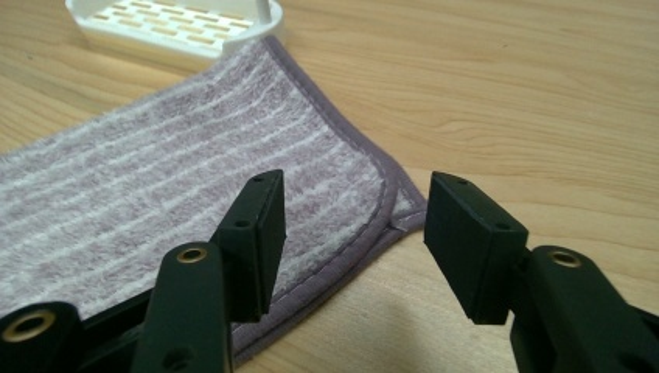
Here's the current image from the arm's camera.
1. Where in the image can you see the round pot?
can't see any round pot
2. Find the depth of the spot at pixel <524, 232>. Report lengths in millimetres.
about 69 mm
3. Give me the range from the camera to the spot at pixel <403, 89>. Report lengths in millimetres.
about 206 mm
